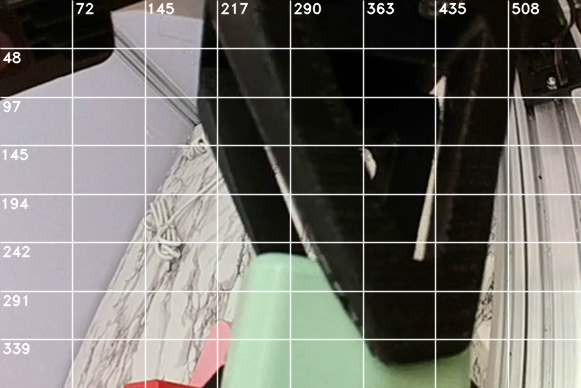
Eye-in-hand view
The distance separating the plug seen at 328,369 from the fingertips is 41 millimeters.
